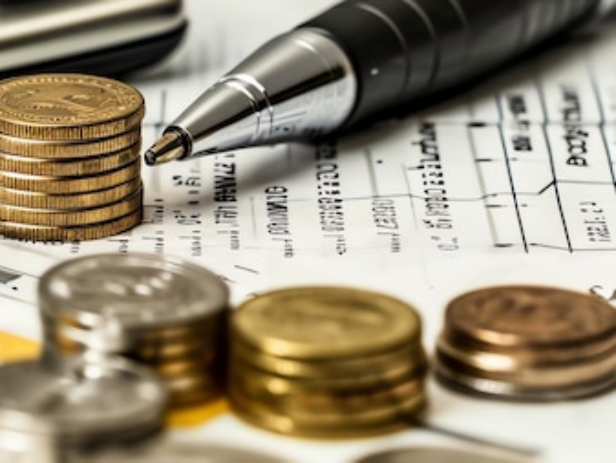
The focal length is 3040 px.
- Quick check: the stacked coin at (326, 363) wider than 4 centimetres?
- No
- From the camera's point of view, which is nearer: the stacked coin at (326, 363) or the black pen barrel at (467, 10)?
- The stacked coin
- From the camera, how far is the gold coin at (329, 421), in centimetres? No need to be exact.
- 33 centimetres
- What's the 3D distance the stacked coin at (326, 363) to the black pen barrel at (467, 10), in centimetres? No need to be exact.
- 11 centimetres
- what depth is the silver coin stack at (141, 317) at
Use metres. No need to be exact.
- 0.33 metres
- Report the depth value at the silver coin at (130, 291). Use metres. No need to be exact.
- 0.34 metres
